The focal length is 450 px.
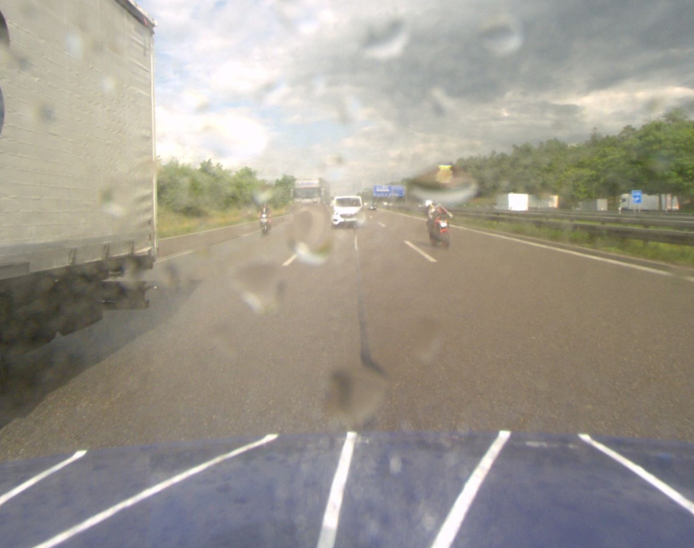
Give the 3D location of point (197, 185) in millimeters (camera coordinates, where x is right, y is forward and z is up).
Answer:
(-15372, 45448, 9092)

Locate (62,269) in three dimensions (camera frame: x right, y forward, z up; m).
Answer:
(-2.33, 3.75, 0.06)

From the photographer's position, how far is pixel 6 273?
317 cm

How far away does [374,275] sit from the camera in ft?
33.1

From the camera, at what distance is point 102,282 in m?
4.96

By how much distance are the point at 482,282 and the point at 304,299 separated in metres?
3.53

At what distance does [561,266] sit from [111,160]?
9736 mm

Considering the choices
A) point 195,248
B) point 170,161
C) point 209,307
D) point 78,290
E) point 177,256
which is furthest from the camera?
point 170,161

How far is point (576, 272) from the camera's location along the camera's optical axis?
32.4 feet

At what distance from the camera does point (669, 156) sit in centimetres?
5030

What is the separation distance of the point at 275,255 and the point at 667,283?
1048 centimetres

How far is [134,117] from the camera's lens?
480cm

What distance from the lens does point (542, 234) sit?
16807 millimetres

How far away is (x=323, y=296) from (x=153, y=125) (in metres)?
4.03

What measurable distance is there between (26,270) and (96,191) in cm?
112

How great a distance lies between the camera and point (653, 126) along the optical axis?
48.4 metres

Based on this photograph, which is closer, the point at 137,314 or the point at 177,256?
the point at 137,314

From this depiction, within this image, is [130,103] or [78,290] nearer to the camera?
[78,290]

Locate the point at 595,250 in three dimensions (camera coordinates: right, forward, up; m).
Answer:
(7.14, 13.02, 0.71)

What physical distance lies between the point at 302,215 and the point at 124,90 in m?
35.1

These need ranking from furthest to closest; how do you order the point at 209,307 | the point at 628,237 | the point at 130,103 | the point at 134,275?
the point at 628,237 → the point at 209,307 → the point at 134,275 → the point at 130,103

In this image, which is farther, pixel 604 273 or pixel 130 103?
pixel 604 273

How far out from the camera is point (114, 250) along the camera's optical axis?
4582 millimetres
